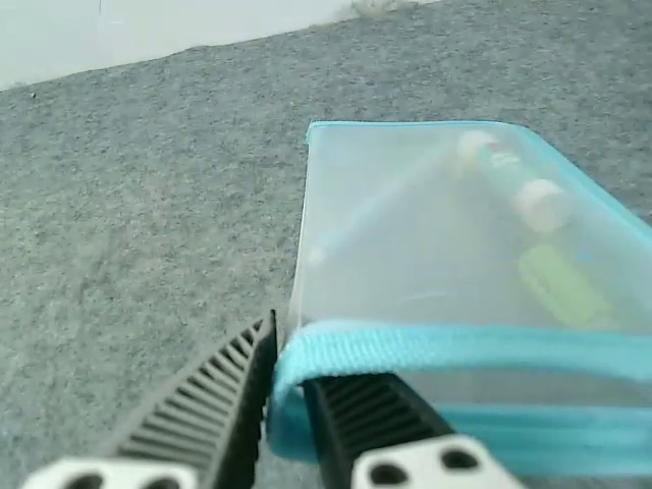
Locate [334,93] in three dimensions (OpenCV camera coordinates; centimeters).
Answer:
(0.8, -11.2, 34.0)

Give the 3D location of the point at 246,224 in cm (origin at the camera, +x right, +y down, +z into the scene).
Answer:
(-4.5, -1.2, 26.6)

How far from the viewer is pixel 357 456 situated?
0.080 meters

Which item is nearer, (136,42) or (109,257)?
(109,257)

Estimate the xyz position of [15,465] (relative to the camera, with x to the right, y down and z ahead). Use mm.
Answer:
(-131, 94, 195)

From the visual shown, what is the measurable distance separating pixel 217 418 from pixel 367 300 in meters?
0.123

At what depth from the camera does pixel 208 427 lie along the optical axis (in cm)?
8.5

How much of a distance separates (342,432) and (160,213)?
22.8cm

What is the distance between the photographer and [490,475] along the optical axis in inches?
2.74

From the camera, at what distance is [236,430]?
0.281 feet

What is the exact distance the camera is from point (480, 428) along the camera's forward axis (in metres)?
0.115

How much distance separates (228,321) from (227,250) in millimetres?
47

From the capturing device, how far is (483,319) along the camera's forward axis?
7.52 inches

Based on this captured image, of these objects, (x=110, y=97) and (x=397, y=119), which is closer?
(x=397, y=119)

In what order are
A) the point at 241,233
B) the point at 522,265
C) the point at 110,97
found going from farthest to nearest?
1. the point at 110,97
2. the point at 241,233
3. the point at 522,265

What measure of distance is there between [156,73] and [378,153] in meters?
0.237

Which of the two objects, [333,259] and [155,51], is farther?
[155,51]

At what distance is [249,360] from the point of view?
0.349 ft

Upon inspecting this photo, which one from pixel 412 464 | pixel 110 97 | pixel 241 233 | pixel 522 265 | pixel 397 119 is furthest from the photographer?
pixel 110 97

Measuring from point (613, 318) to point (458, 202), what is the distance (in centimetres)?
8.5

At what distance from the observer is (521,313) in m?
0.191

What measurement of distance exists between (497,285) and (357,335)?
0.119 metres

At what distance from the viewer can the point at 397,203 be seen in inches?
9.38
